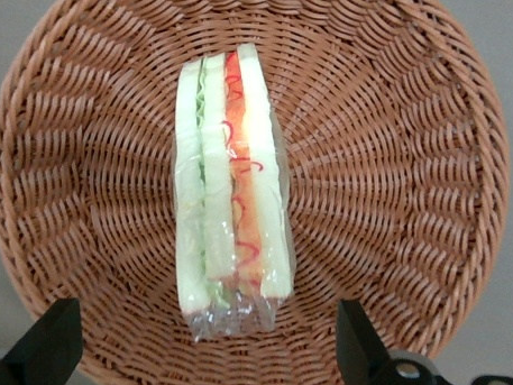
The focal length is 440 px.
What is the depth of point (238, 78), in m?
0.223
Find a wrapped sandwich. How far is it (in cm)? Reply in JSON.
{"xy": [230, 195], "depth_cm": 19.4}
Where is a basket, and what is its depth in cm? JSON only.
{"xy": [387, 117], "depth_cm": 27.8}
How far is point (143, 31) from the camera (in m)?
0.267
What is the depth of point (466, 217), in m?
0.248
